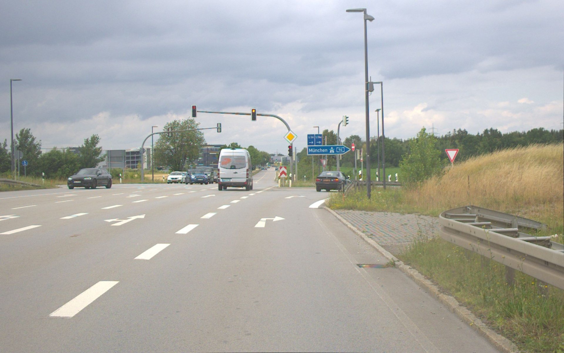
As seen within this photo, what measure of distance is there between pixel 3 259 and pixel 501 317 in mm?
9761

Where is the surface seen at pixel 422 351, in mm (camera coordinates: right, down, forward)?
(1216, 1508, 8578)

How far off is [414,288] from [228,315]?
336cm

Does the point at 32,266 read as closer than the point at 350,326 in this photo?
No

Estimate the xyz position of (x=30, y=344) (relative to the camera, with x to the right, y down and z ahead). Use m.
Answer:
(-2.17, 1.49, 8.77)

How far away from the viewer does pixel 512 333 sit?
876cm

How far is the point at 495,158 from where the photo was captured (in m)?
51.7

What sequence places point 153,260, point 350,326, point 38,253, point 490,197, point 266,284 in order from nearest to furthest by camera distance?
point 350,326, point 266,284, point 153,260, point 38,253, point 490,197

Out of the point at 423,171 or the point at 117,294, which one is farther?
the point at 423,171

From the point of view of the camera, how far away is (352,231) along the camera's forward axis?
2458 cm

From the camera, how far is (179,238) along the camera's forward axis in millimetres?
21465

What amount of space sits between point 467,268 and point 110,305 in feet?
15.6

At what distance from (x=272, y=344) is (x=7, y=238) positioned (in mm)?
13658

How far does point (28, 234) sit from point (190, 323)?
13.3 meters

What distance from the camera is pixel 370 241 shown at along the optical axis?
20.5 m

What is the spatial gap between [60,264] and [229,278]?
10.7 feet

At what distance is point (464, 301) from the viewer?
10752mm

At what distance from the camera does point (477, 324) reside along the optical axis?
951 centimetres

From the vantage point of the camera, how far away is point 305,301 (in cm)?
1175

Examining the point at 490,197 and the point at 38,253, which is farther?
the point at 490,197

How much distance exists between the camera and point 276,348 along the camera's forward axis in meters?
8.61

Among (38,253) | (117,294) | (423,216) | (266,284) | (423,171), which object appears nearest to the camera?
(117,294)

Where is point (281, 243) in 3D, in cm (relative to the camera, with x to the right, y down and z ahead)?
(4, 142, 2045)
